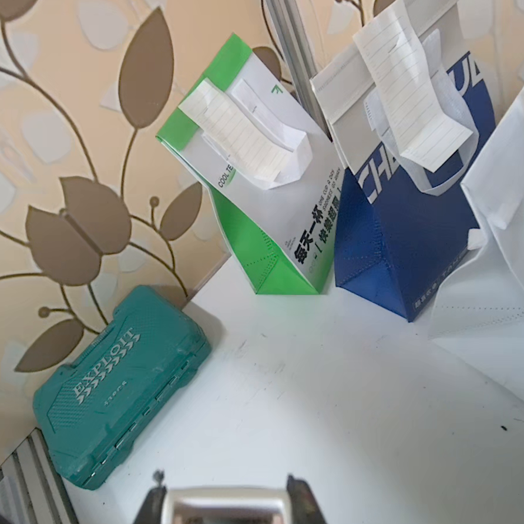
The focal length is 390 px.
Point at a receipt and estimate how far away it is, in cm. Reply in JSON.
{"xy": [429, 134], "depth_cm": 36.1}
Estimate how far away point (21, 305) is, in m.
0.565
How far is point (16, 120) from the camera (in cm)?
50.1
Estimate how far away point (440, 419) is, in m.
0.373
